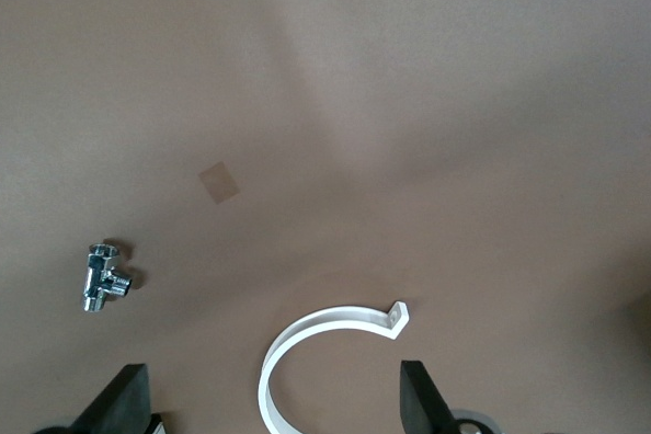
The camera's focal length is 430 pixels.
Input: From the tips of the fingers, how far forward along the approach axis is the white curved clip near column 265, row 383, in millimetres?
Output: Still 211 millimetres.
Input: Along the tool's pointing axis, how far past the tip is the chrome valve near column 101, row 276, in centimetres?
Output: I'd say 19.3 centimetres.
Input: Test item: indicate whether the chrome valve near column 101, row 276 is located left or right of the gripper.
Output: Pretty sure it's left.
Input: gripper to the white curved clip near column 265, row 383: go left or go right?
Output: The answer is left.
